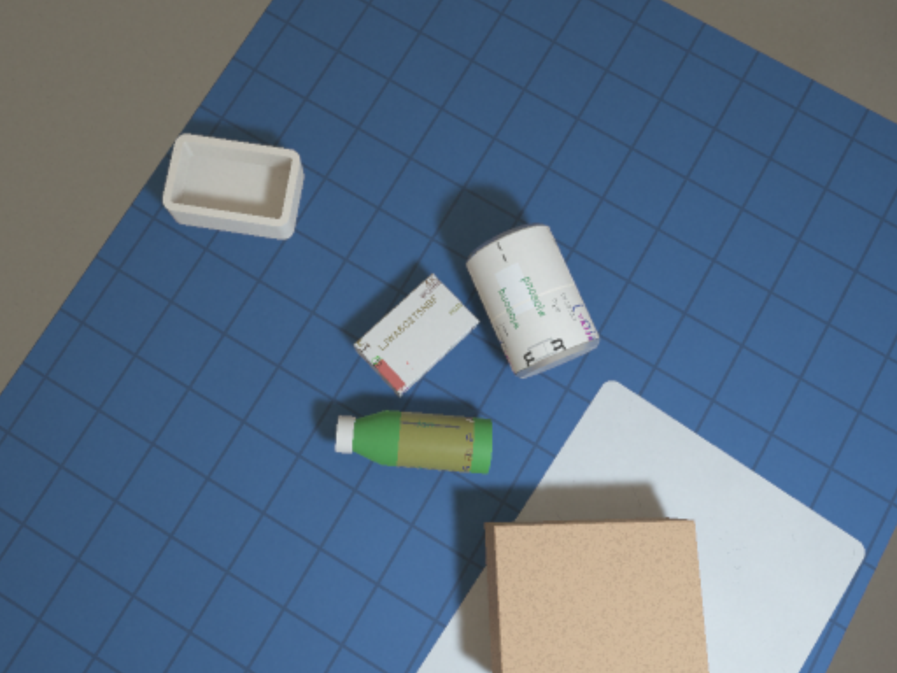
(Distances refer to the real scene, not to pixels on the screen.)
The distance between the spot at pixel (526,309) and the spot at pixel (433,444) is 5.1 inches.
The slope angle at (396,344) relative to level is 0 degrees.
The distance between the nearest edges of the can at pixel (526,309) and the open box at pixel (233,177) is 6.1 inches.
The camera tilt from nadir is 12 degrees.
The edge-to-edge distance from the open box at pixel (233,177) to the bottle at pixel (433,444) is 6.6 inches.
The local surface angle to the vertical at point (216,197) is 90 degrees.
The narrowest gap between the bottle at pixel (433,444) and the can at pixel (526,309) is 1.6 inches.
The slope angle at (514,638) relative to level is 0 degrees.
